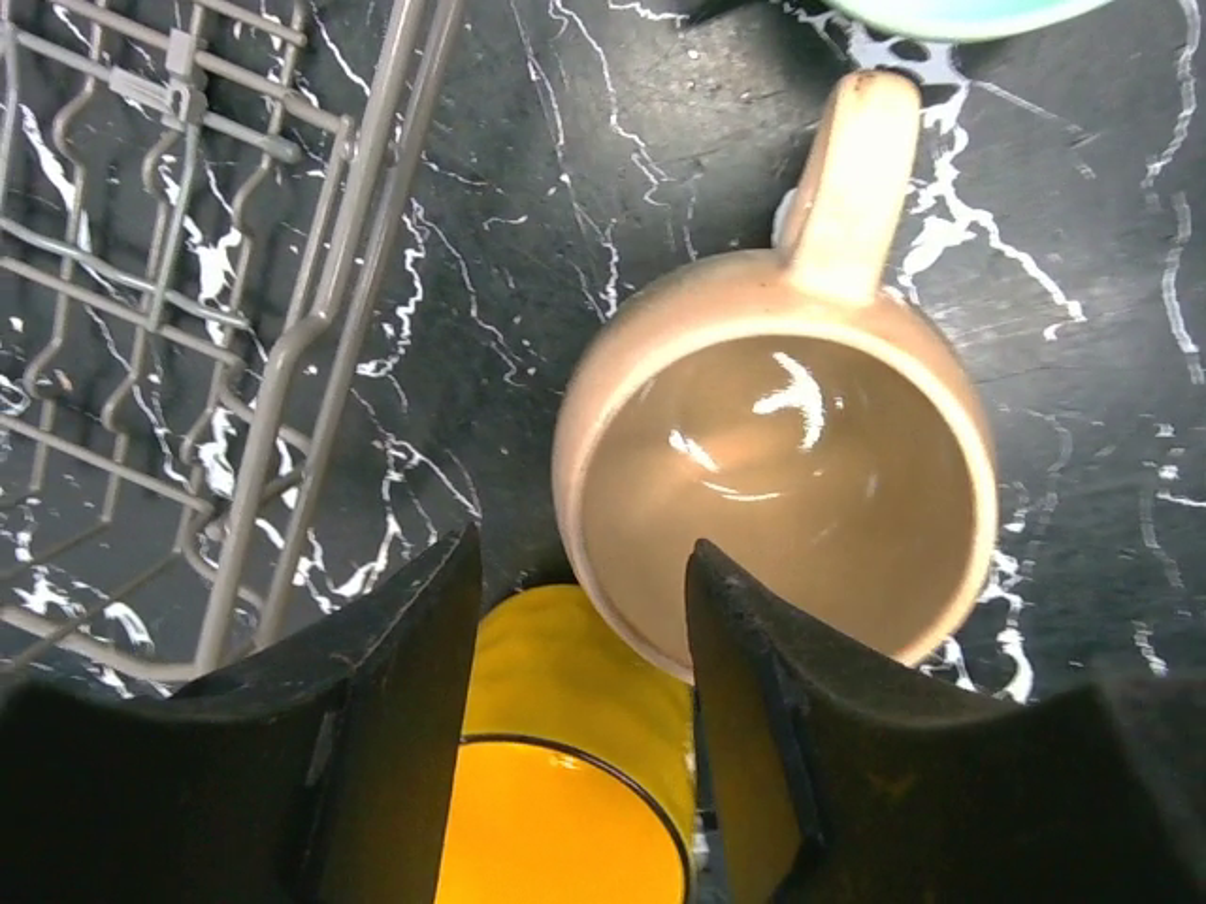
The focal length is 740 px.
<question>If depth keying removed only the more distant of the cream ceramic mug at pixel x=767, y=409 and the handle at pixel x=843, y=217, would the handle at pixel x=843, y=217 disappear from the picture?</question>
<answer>no</answer>
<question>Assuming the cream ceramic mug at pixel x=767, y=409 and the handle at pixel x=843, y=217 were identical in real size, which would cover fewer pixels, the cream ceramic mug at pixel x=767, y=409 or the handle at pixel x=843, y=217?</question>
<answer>the cream ceramic mug</answer>
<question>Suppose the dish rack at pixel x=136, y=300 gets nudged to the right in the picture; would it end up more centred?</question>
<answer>yes</answer>
